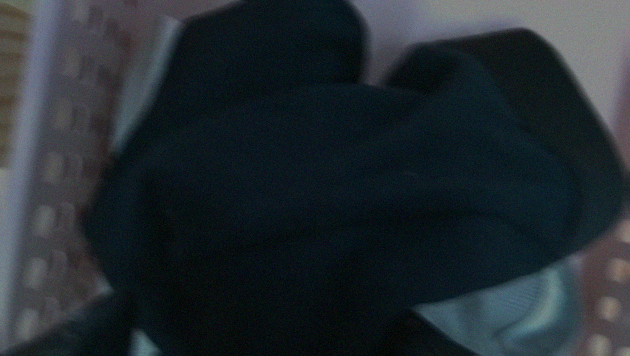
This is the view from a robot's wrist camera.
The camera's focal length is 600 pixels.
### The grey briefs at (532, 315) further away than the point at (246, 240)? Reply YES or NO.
YES.

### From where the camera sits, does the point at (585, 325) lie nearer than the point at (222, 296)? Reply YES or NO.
NO.

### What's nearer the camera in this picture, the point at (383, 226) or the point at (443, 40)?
The point at (383, 226).

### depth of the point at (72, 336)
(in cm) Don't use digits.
Ten centimetres.

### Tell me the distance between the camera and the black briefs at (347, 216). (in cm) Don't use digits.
Twelve centimetres.

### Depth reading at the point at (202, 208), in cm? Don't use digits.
Twelve centimetres.

